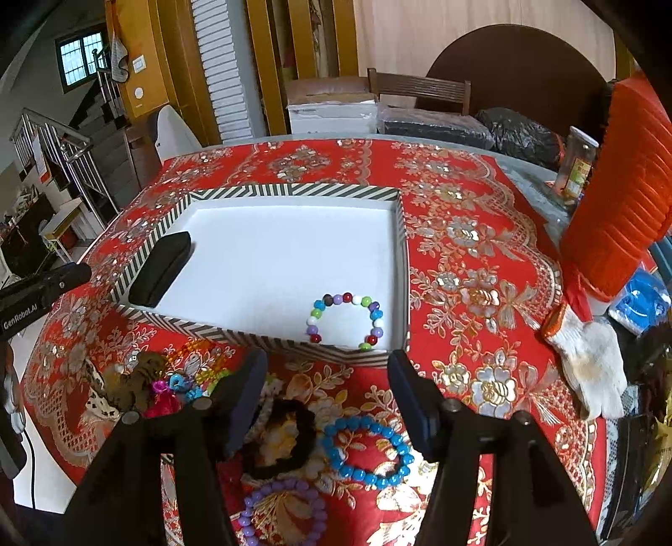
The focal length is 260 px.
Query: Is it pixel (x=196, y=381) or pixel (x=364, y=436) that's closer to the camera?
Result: pixel (x=364, y=436)
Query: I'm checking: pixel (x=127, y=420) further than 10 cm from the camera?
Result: nope
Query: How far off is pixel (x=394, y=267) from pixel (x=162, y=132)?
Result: 125.8 cm
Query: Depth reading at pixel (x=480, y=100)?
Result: 69.0 cm
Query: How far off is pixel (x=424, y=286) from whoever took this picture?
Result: 25.2 cm
